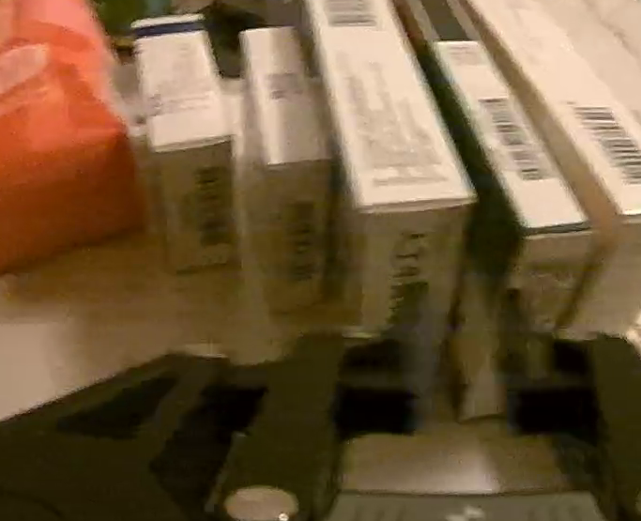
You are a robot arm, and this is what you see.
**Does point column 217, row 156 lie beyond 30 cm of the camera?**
no

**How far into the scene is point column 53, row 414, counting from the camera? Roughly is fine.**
That's 8 cm.

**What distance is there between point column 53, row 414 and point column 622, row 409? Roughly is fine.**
It's about 7 cm.

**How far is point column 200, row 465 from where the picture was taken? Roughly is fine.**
It's roughly 9 cm from the lens.

